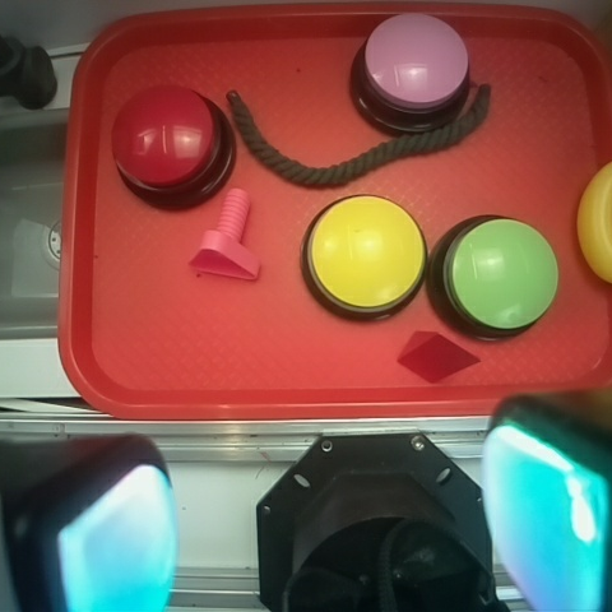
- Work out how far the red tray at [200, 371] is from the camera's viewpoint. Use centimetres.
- 29.0 cm.
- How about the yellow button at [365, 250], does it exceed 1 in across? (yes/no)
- Yes.
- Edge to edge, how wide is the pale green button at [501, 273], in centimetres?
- 7.1 cm.
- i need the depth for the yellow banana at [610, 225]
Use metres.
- 0.283 m.
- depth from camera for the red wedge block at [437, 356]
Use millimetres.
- 291 mm.
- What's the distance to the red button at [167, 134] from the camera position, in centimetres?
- 27.3 cm.
